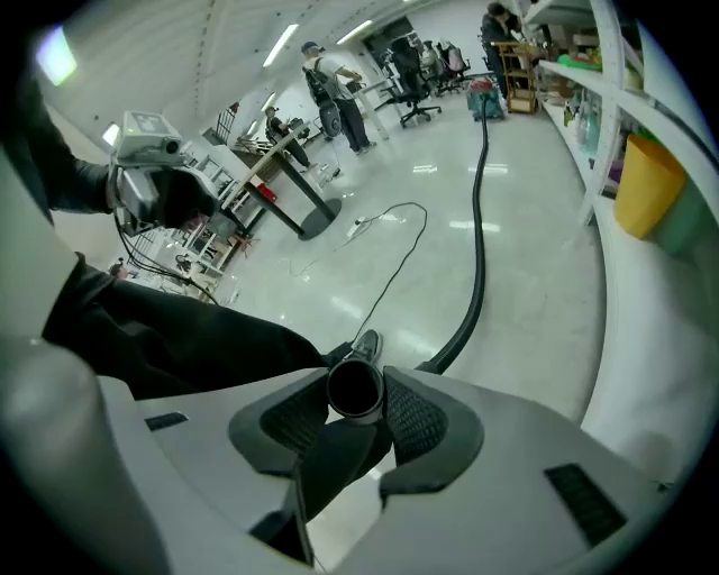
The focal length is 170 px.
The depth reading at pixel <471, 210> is 77.9 cm.
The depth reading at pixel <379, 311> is 81.8 cm.
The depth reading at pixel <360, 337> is 80.7 cm.
